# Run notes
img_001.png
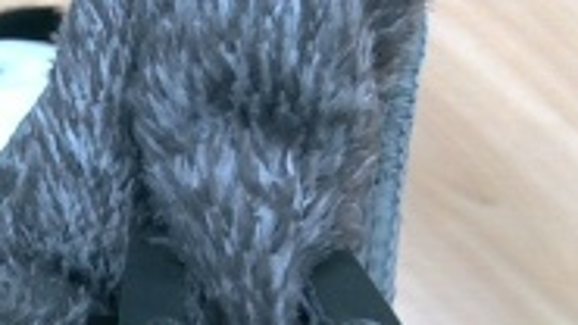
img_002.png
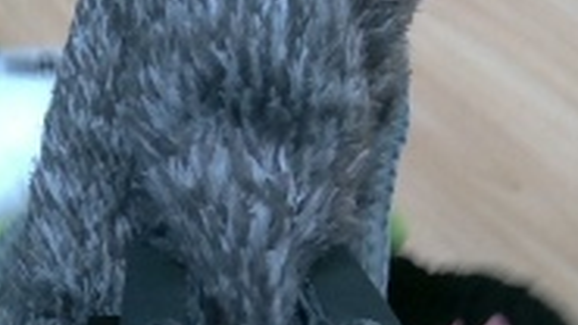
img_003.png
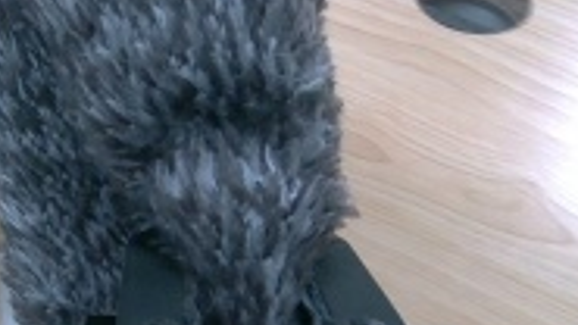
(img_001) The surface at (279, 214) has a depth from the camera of 85mm.
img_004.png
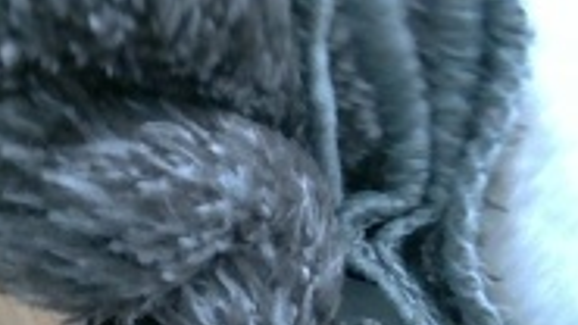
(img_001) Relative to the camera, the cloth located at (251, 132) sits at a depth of 87mm.
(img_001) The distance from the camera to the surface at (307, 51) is 87mm.
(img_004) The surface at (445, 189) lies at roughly 112mm from the camera.
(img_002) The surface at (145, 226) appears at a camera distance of 91mm.
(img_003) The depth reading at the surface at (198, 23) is 84mm.
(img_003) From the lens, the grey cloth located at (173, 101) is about 85mm away.
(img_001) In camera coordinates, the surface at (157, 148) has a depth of 88mm.
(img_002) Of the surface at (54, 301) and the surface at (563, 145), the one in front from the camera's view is the surface at (54, 301).
